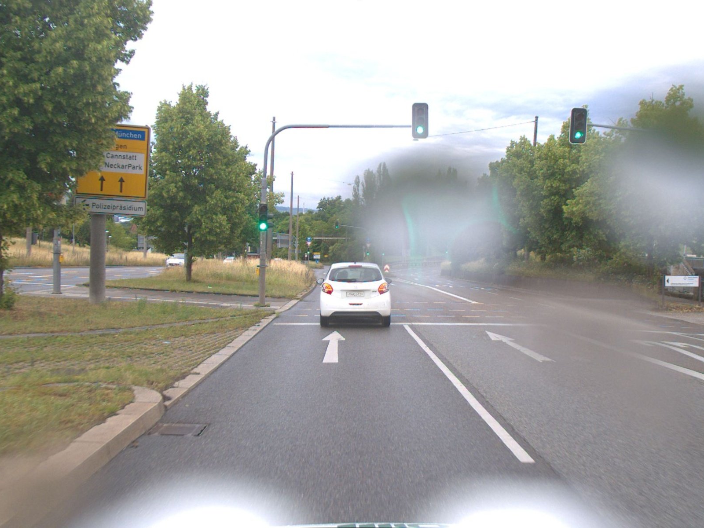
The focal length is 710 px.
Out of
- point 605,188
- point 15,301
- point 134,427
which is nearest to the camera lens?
point 134,427

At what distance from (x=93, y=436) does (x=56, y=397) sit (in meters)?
1.77

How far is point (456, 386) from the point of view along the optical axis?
865 centimetres

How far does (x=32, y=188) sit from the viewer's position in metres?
13.4

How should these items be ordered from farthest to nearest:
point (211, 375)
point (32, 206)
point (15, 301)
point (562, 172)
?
point (562, 172) > point (15, 301) > point (32, 206) > point (211, 375)

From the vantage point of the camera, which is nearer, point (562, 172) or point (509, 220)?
point (562, 172)

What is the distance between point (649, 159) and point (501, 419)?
24.7 m

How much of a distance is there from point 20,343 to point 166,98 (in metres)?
22.4

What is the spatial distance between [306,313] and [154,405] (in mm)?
13069

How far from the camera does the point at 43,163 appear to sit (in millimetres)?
13520

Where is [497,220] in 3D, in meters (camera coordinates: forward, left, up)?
(59.26, -12.19, 3.44)

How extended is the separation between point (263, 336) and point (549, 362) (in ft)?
19.7

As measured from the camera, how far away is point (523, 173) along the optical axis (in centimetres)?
4197

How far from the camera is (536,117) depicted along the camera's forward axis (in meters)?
55.9

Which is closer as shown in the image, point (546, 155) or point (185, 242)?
point (185, 242)

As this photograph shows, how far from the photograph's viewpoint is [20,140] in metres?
13.8

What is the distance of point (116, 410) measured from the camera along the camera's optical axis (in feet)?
21.1

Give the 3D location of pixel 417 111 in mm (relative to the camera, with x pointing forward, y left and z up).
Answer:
(21962, -2037, 4496)

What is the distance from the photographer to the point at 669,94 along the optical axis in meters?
29.4

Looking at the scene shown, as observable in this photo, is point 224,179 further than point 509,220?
No

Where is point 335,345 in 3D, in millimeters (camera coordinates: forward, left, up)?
(12637, 284, -1383)

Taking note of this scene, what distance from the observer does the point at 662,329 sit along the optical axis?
17.4 meters

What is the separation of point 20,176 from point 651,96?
2668 centimetres
